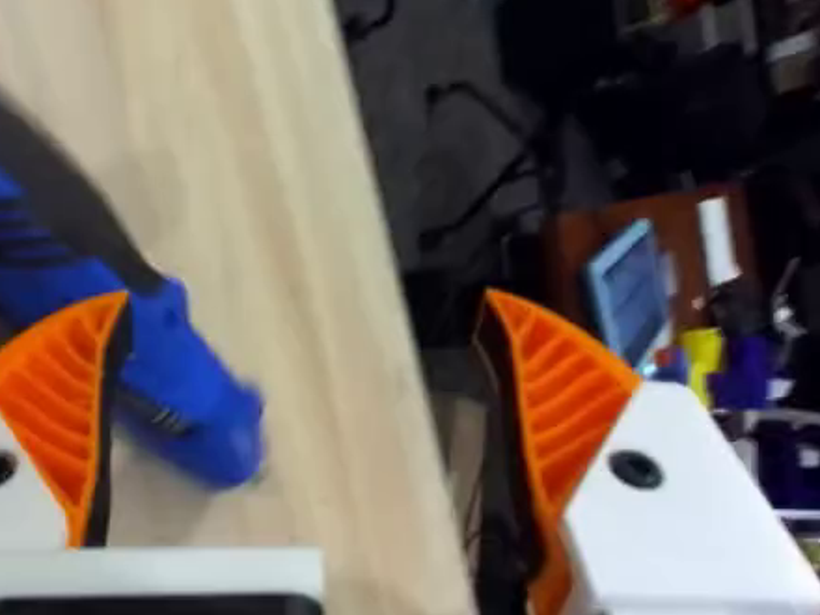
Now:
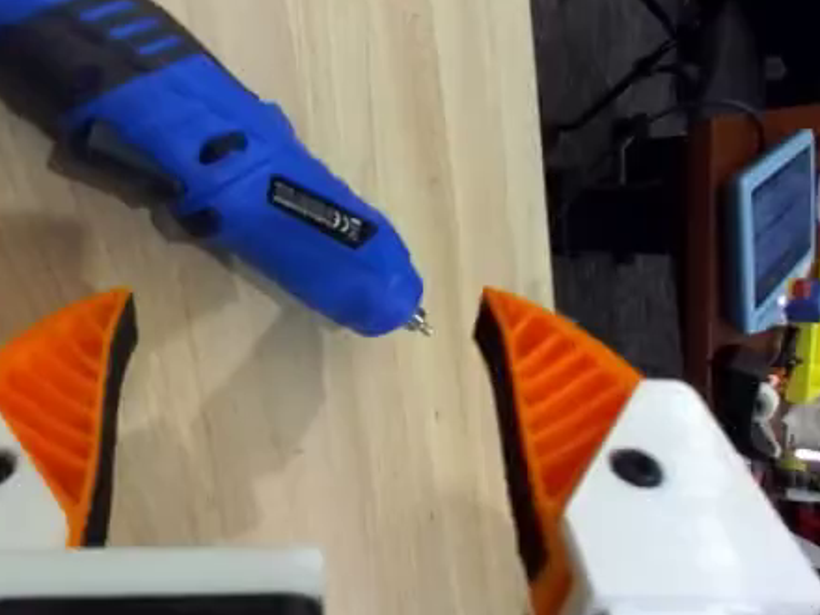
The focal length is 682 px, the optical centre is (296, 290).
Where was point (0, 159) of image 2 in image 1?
out of view
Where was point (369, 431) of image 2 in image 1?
[252, 523]
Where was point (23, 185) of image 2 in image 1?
out of view
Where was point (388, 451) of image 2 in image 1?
[273, 541]
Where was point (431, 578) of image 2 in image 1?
out of view
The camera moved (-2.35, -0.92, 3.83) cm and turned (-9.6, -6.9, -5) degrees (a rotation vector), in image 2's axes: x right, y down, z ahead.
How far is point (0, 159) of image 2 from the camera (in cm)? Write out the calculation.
Same point in image 1: out of view, so can't triangulate
Depth ≈ 21.3 cm
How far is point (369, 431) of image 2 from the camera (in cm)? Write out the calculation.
Same point in image 1: (252, 523)
Lens distortion: small
Without the rotation = (252, 523) rotated by (9.6, 6.9, 5) degrees = (320, 400)
Shift in x = 320 − 369 = -49 px
Pixels from centre = 320 − 296 = 24 px
Depth = (focal length × move right − pixels from centre × move ahead) ÷ shift = (682 × (-2.35) − 24 × 3.83) ÷ (-49) = (-1602.7 − 91.92) ÷ (-49) = -1694.62 ÷ (-49) = 34.6 cm
